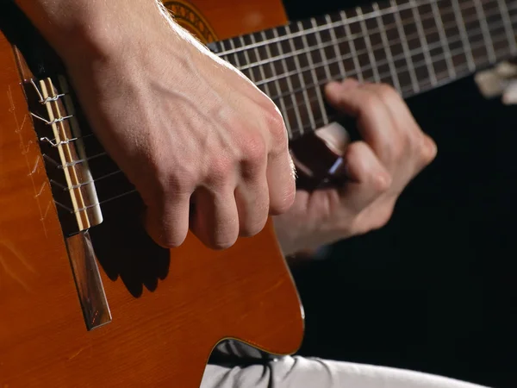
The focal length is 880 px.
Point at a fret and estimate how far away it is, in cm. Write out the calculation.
Position in the image: (289, 84)
Edge pixels: (274, 28), (302, 134)
Apparent size = √((302 − 274)² + (134 − 28)²) = 110 px
Physical size ≈ 6.6 cm
Distance from the camera = focal length × physical size ÷ apparent size = 880 × 6.6 ÷ 110 = 52.8 cm
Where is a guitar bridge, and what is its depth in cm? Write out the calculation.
Position in the image: (65, 158)
Edge pixels: (46, 78), (84, 230)
Apparent size = √((84 − 46)² + (230 − 78)²) = 157 px
Physical size ≈ 7.5 cm
Distance from the camera = focal length × physical size ÷ apparent size = 880 × 7.5 ÷ 157 = 42.0 cm
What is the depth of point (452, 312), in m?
0.726
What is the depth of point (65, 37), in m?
0.394
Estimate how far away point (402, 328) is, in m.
0.720
